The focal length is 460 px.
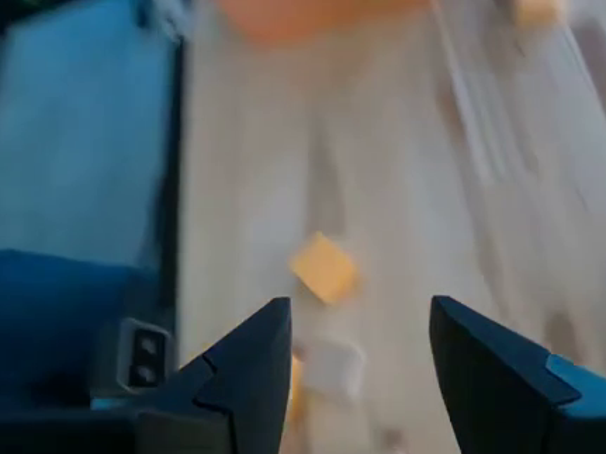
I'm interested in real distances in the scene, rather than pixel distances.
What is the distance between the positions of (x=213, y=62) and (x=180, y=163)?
10.7 centimetres

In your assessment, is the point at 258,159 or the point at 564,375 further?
the point at 258,159

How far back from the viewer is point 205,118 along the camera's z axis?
15.91 inches

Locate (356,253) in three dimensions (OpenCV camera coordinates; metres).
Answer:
(0.037, 0.018, 0.310)

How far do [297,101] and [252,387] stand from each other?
1.098 feet

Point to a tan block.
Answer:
[333, 366]

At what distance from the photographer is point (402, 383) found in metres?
0.269

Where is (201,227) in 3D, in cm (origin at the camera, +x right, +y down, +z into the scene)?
(-7.9, 0.0, 36.1)

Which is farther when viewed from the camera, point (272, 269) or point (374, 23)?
point (374, 23)

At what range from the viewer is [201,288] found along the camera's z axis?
339mm

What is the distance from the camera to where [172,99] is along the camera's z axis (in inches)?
16.80

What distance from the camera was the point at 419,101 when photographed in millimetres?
340

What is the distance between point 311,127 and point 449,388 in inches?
11.63

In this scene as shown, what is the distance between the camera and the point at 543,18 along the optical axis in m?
0.332

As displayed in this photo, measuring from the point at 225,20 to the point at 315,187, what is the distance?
216 millimetres

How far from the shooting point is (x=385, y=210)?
315 millimetres

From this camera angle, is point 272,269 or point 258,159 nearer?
point 272,269

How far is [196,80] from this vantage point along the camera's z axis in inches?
16.77

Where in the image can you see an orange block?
(325, 269)
